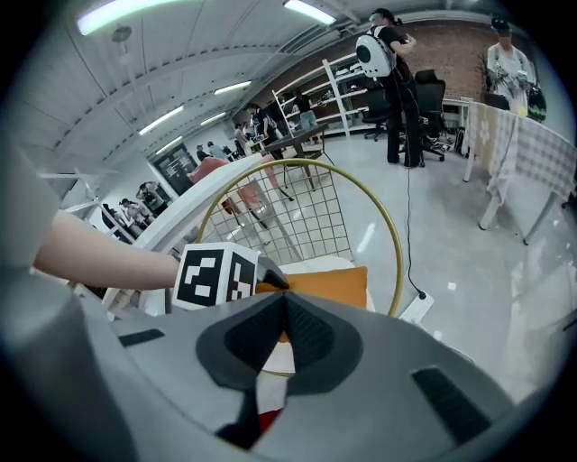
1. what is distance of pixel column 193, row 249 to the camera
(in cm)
12.2cm
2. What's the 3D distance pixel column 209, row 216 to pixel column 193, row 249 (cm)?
31.7cm
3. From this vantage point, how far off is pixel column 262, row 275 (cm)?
16.8cm
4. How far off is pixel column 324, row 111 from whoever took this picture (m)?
3.081m
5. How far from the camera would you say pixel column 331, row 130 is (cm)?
329.8cm
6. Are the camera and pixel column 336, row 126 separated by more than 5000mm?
no
